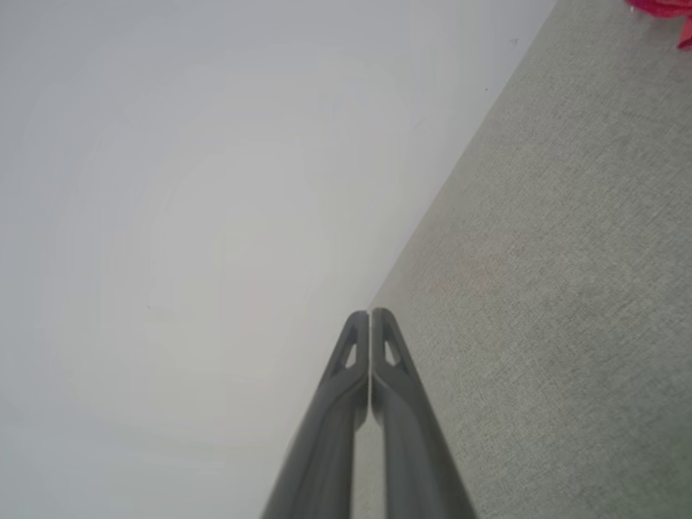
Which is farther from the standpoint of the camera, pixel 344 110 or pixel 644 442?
pixel 344 110

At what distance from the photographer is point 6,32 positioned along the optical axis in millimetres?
390

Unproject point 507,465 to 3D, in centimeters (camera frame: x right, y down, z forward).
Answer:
(8.2, 10.5, 17.5)

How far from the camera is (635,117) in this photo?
6.68 inches

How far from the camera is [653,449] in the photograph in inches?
4.69

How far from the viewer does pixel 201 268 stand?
0.584m

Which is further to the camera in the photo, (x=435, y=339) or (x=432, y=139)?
(x=432, y=139)

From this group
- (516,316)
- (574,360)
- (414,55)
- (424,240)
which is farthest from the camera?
(414,55)

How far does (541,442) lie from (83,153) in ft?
1.974

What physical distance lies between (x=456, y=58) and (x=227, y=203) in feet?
1.297

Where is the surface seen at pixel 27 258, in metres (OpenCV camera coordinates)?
(-0.485, -0.002, 0.544)

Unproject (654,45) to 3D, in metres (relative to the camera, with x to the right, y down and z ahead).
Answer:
(0.163, -0.114, 0.173)

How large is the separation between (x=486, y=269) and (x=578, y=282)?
0.076 meters

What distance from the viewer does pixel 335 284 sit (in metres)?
0.643

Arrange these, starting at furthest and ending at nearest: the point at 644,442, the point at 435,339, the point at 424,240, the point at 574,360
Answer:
the point at 424,240 → the point at 435,339 → the point at 574,360 → the point at 644,442

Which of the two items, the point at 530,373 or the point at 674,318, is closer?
the point at 674,318

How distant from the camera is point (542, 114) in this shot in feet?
0.812

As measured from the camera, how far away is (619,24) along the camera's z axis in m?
0.204

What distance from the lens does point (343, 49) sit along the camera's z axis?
468mm

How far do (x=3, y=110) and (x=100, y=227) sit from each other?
182 millimetres

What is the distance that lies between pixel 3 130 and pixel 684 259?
662 millimetres

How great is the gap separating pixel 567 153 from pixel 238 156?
441 mm

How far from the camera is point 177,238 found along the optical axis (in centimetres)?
56.4
